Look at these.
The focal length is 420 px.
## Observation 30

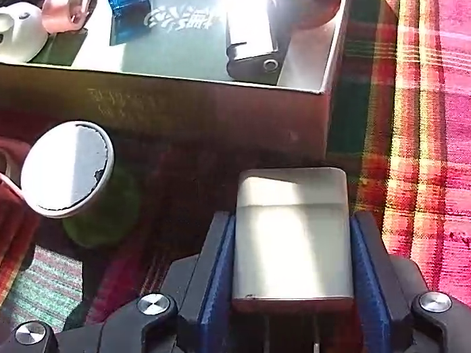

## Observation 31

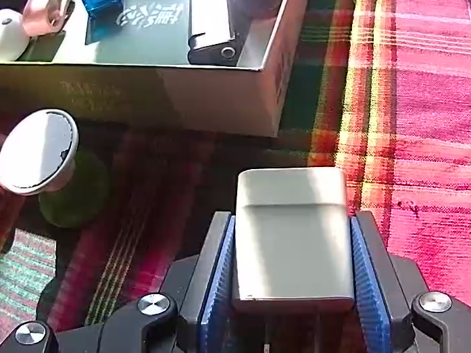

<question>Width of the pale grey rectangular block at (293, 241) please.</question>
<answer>About 3.1 cm.</answer>
